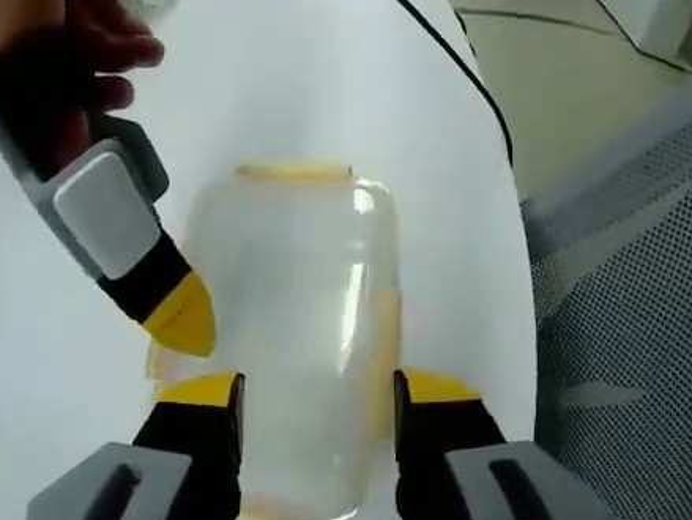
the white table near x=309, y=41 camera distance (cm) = 30.8
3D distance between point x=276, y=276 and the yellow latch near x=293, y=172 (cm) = 8.5
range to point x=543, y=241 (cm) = 22.2
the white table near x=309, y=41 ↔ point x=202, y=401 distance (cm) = 35.9
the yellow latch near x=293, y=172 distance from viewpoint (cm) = 25.8
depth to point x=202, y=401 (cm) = 7.7
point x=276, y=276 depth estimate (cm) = 23.4
